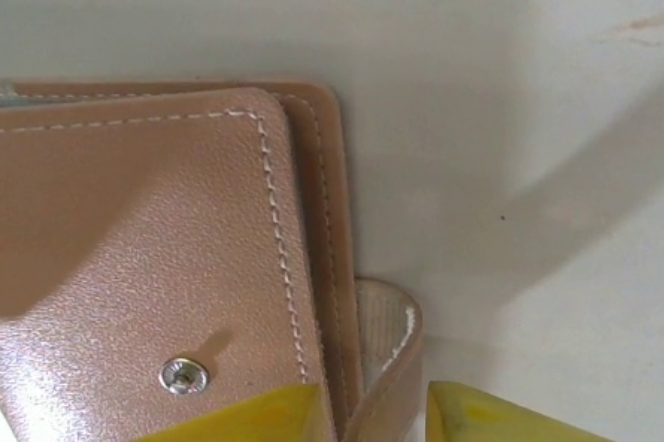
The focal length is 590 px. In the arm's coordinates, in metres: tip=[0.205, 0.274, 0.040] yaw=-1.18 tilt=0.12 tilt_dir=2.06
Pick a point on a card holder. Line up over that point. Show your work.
Card holder: pixel (117, 233)
Where the gripper would land: (378, 393)
Gap right in the image ≈ -0.044 m
Gap up in the image ≈ 0.024 m
Image right, in the arm's axes = (cos(yaw), sin(yaw)) = (cos(-1.18), sin(-1.18)) = (0.381, -0.925)
Image up, in the arm's axes = (-sin(yaw), cos(yaw)) = (0.925, 0.381)
Move = gap right × image right + gap up × image up = -0.044 × (0.381, -0.925) + 0.024 × (0.925, 0.381) = (0.005, 0.050) m
Target = tip + move = (0.205, 0.274) + (0.005, 0.050) = (0.210, 0.324) m
Distance to move = √(0.005² + 0.050²) = 0.050 m
Already lined up (within 0.02 m)? 0.050 ≥ 0.02, so no
